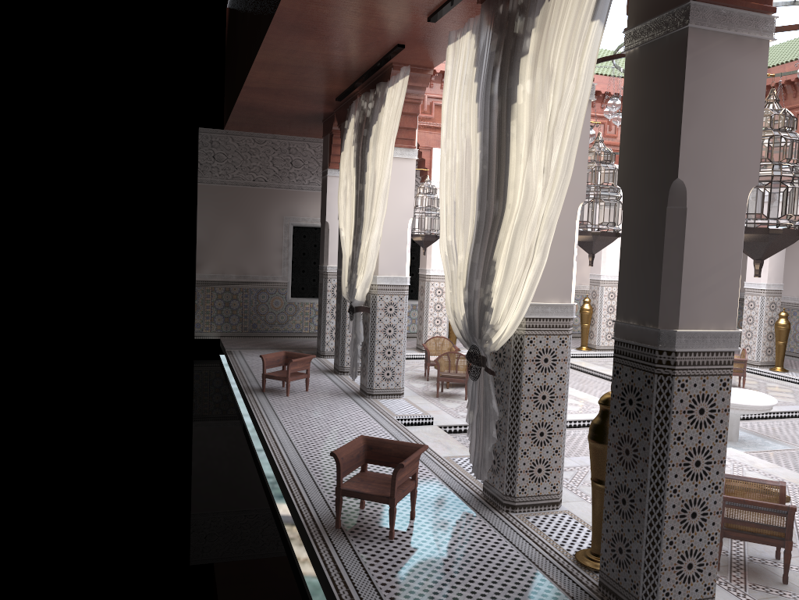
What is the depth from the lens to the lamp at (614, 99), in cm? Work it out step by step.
Edges: (615, 60), (613, 123)
Actual span across the line of sight ~ 38.4 cm
Apparent span = sqrt((615 - 613)**2 + (123 - 60)**2) = 63 px
Focal length ~ 690 px
Distance = focal length * actual span / apparent span = 690 * 38.4 / 63 = 420.6 cm
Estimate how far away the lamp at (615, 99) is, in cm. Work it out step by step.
Edges: (622, 42), (611, 119)
Actual span across the line of sight ~ 45.1 cm
Apparent span = sqrt((622 - 611)**2 + (119 - 42)**2) = 78 px
Distance = focal length * actual span / apparent span = 690 * 45.1 / 78 = 399.0 cm
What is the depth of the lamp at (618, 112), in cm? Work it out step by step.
Edges: (622, 68), (615, 125)
Actual span across the line of sight ~ 36.4 cm
Apparent span = sqrt((622 - 615)**2 + (125 - 68)**2) = 57 px
Distance = focal length * actual span / apparent span = 690 * 36.4 / 57 = 440.6 cm
